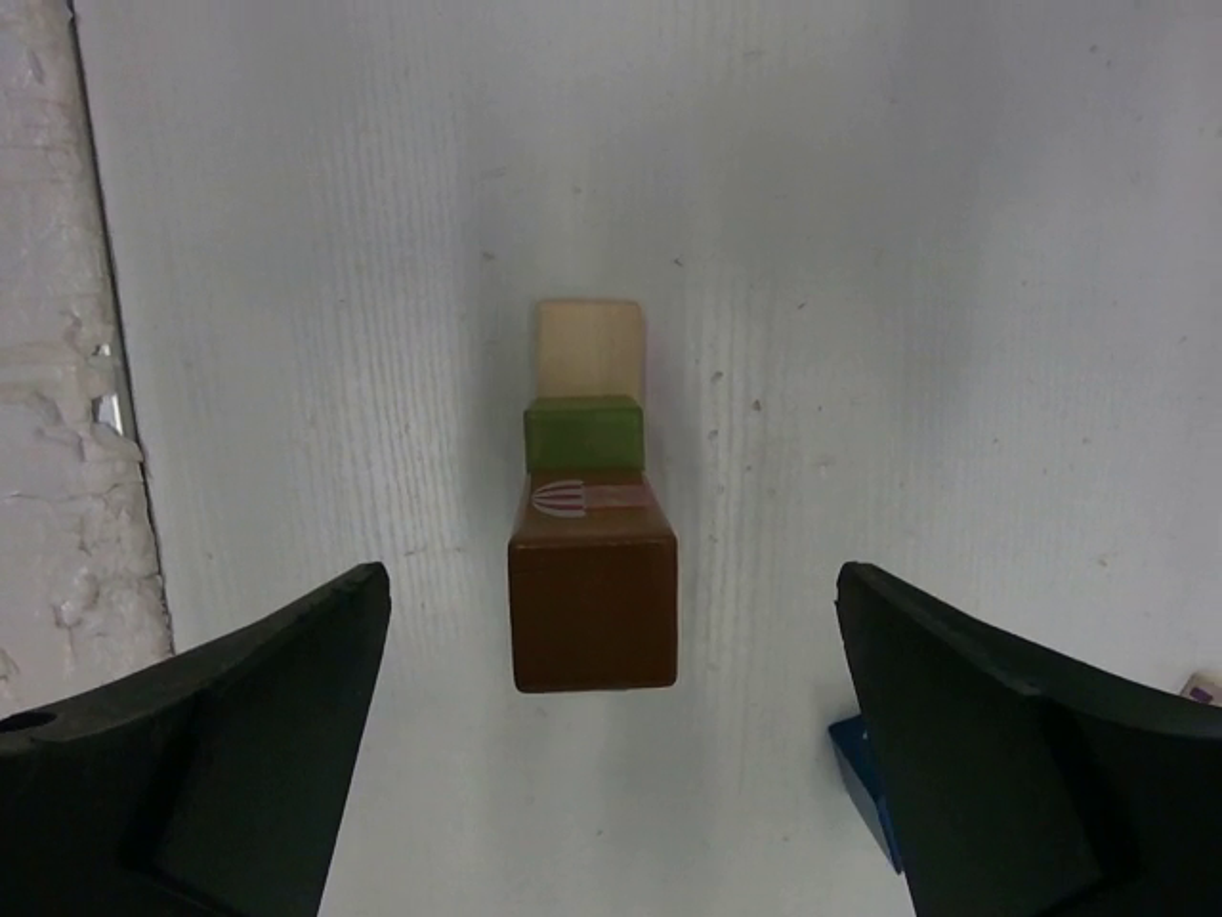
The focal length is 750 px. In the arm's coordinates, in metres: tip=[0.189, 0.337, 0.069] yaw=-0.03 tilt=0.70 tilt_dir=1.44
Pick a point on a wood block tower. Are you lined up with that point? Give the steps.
Wood block tower: at (594, 545)
Where the gripper would land if it went straight down: (619, 560)
Offset right in the image: about -0.005 m
Offset up in the image: about 0.009 m
Image right, in the arm's axes = (cos(yaw), sin(yaw)) = (cos(-0.03), sin(-0.03)) = (1.000, -0.030)
Image up, in the arm's axes = (-sin(yaw), cos(yaw)) = (0.030, 1.000)
Move = offset right * image right + offset up * image up = -0.005 * (1.000, -0.030) + 0.009 * (0.030, 1.000) = (-0.005, 0.009) m
New position = tip + move = (0.189, 0.337) + (-0.005, 0.009) = (0.184, 0.346) m
Length of the move = sqrt((-0.005)^2 + 0.009^2) = 0.010 m
Lined up (within 0.02 m)? 0.010 < 0.02, so yes
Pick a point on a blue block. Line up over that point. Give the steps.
Blue block: at (860, 789)
Where the gripper would land if it went straight down: (619, 560)
Offset right in the image: about 0.082 m
Offset up in the image: about -0.101 m
Image right, in the arm's axes = (cos(yaw), sin(yaw)) = (cos(-0.03), sin(-0.03)) = (1.000, -0.030)
Image up, in the arm's axes = (-sin(yaw), cos(yaw)) = (0.030, 1.000)
Move = offset right * image right + offset up * image up = 0.082 * (1.000, -0.030) + (-0.101) * (0.030, 1.000) = (0.079, -0.103) m
New position = tip + move = (0.189, 0.337) + (0.079, -0.103) = (0.268, 0.234) m
Length of the move = sqrt(0.079^2 + (-0.103)^2) = 0.130 m
Already lined up (within 0.02 m)? 0.130 >= 0.02, so no
